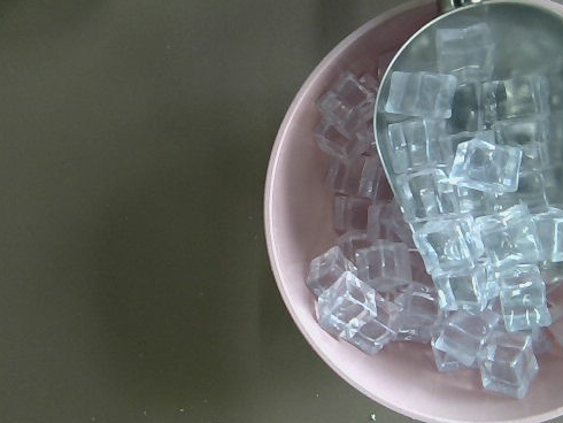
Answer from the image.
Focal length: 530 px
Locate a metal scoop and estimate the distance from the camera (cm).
(537, 52), 24.2 centimetres
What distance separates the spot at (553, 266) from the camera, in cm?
It's 25.7 centimetres away.
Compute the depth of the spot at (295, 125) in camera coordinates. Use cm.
Roughly 25.4 centimetres from the viewpoint.
